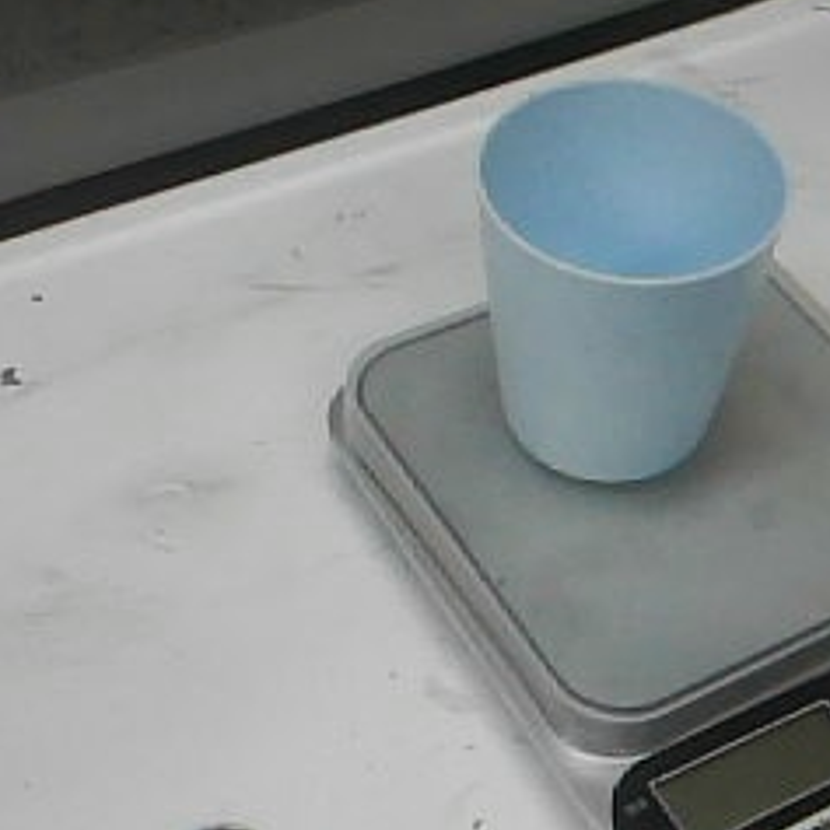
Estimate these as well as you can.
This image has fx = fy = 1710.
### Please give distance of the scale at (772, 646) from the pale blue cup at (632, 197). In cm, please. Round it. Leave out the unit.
12

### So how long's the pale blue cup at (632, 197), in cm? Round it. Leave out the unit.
10

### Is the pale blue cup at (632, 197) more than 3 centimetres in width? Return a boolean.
True

